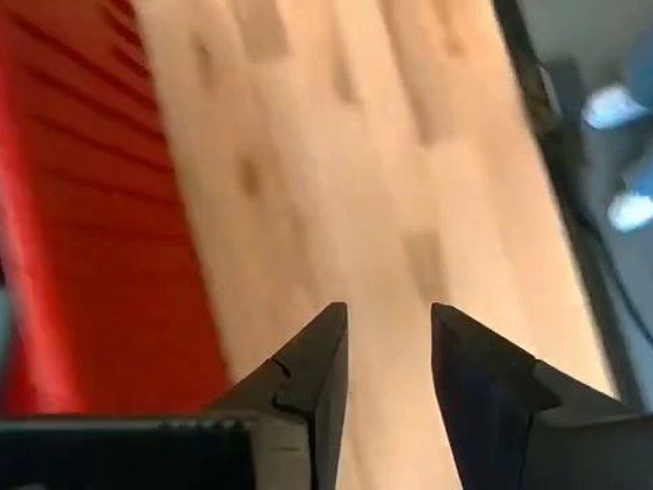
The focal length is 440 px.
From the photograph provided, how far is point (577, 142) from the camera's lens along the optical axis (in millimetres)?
364

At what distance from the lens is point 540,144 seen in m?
0.370

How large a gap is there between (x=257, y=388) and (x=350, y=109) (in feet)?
1.198

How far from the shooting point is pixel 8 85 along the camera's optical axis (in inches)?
8.02

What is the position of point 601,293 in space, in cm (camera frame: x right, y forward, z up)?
(23.0, 35.1, -4.0)

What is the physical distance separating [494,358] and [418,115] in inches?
13.74

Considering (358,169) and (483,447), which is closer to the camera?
(483,447)

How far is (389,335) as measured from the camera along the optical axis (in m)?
0.382

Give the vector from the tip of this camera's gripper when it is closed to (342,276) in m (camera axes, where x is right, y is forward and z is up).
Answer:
(-0.003, 0.283, -0.008)

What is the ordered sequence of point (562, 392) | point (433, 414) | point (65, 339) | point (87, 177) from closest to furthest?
point (562, 392), point (65, 339), point (87, 177), point (433, 414)

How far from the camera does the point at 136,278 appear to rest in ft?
0.858

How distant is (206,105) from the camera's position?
1.387 feet

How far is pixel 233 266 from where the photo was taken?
411 millimetres

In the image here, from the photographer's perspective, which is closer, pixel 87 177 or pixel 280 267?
pixel 87 177

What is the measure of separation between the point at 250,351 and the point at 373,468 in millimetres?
149

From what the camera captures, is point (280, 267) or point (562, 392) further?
point (280, 267)

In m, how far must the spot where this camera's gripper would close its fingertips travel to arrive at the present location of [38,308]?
0.146

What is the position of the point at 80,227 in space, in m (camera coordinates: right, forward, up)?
(-0.118, 0.219, 0.008)

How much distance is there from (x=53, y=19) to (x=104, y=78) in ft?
0.156

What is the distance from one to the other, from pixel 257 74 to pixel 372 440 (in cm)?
34.7

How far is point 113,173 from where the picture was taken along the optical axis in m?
0.276

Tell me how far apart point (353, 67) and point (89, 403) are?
337 mm

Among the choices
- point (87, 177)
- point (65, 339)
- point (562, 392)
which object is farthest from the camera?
point (87, 177)

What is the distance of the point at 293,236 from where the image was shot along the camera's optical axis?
0.402 m

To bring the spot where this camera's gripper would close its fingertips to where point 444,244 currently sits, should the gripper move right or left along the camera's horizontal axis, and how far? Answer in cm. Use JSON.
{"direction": "right", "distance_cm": 8.5}

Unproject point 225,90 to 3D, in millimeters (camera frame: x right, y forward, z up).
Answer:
(-94, 420, 145)

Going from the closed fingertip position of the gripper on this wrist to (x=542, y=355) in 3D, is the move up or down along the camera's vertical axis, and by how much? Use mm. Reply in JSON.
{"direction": "down", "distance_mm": 74}
